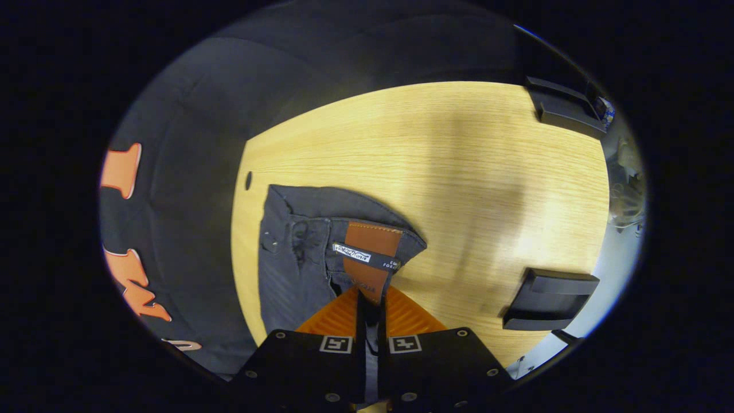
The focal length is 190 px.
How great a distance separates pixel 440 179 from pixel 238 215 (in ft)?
1.516

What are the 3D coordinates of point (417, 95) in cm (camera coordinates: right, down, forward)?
(5.6, -15.2, 16.9)

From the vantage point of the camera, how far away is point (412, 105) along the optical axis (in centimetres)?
17.1

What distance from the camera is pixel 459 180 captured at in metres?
0.144

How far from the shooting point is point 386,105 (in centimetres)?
19.0

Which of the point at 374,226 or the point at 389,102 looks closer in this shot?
the point at 374,226

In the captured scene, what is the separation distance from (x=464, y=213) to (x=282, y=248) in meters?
0.250

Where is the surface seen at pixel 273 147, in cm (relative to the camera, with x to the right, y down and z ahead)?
(-19.0, -14.3, 31.2)

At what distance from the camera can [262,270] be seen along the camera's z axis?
1.005 ft

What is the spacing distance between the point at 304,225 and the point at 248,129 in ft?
1.307

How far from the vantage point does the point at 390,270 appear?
4.96 inches

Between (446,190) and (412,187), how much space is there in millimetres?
32

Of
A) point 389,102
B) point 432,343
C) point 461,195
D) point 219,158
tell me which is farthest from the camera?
point 219,158

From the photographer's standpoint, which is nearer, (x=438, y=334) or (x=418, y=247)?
(x=438, y=334)

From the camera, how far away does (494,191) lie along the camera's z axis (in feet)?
0.418

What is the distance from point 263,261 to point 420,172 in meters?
0.322

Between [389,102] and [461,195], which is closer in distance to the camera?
[461,195]

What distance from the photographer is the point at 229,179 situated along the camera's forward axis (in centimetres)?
38.0

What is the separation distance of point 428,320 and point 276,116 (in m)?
0.600

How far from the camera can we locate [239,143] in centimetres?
37.0

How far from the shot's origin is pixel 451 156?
0.148 meters

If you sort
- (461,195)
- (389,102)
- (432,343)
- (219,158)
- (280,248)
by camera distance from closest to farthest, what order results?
(432,343), (461,195), (389,102), (280,248), (219,158)

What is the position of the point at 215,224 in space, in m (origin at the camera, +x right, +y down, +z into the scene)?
(-0.415, 0.041, 0.372)
